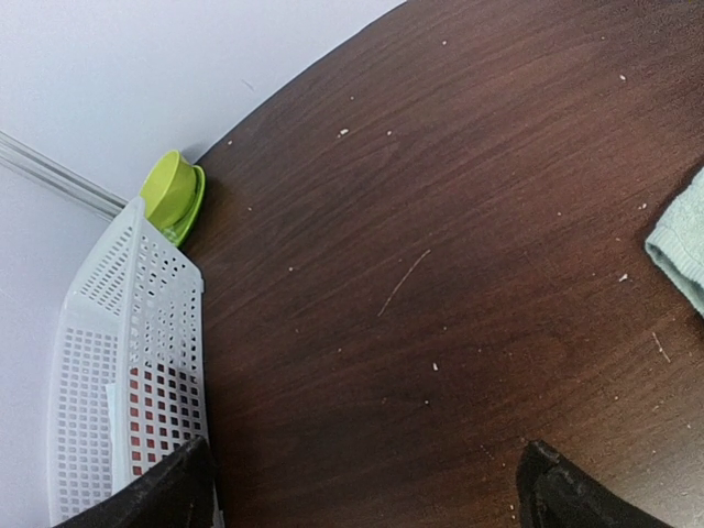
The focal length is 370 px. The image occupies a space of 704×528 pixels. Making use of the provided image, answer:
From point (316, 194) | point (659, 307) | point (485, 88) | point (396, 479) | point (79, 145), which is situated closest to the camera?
point (659, 307)

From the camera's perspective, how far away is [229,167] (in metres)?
0.441

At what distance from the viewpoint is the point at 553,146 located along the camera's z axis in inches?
8.60

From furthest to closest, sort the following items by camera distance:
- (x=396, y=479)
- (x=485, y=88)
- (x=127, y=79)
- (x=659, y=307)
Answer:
(x=127, y=79) → (x=485, y=88) → (x=396, y=479) → (x=659, y=307)

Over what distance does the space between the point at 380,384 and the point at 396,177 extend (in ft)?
0.512

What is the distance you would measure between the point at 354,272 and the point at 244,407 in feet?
0.476

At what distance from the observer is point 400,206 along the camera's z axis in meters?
0.270

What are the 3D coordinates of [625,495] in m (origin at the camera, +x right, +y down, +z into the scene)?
(0.132, 0.111, 0.131)

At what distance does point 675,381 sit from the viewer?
137 mm

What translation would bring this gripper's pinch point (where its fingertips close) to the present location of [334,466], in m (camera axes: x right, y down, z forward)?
(-0.019, 0.074, 0.130)

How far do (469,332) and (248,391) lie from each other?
0.609 ft

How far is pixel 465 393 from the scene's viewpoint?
7.80 inches

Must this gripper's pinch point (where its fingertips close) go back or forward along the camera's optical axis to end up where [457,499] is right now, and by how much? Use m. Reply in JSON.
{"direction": "forward", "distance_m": 0.083}

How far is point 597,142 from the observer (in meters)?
0.201

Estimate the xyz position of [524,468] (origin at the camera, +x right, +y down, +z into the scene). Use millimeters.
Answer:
(46, 55, 89)

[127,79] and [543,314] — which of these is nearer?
[543,314]

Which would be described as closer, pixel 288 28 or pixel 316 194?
pixel 316 194

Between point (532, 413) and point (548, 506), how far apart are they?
0.363 ft

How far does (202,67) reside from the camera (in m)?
0.404

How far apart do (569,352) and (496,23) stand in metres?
0.308

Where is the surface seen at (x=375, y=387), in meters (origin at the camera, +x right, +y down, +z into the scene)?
(0.009, 0.072, 0.229)

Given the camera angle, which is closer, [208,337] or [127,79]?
[208,337]

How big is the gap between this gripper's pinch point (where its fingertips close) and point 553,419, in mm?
126

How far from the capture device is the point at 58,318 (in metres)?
0.398

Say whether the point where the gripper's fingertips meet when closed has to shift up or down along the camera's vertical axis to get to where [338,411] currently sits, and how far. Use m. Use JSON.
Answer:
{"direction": "down", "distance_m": 0.039}

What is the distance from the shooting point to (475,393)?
7.68 inches

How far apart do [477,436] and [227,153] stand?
44.8 cm
